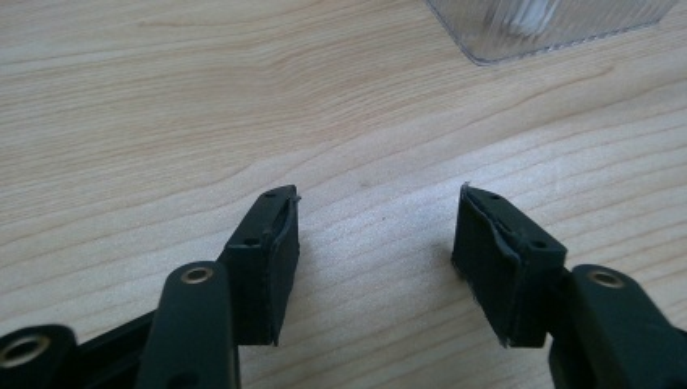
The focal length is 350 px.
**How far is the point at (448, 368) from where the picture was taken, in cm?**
Looks like 9.4 centimetres.

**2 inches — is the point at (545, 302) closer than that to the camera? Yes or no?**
no

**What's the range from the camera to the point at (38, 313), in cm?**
10.1 centimetres or so.

